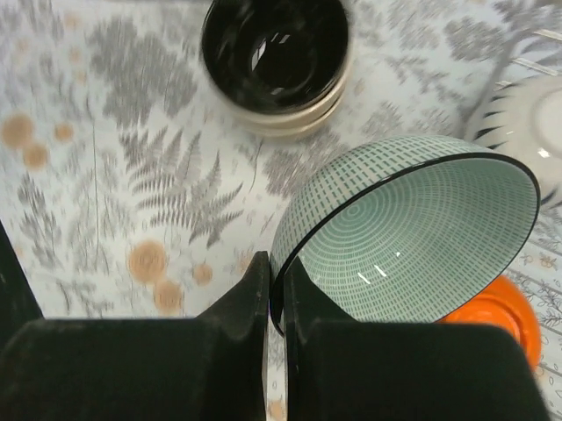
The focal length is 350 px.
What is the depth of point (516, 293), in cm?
24.2
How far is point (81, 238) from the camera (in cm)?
34.5
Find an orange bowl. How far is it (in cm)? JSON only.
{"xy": [500, 306], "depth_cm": 23.2}
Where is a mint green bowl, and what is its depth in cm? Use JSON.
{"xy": [402, 228], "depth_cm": 18.0}
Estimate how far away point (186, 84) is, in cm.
36.9
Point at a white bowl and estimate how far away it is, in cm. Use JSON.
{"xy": [522, 122], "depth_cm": 25.1}
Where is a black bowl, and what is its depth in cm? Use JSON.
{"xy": [276, 53], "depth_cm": 30.0}
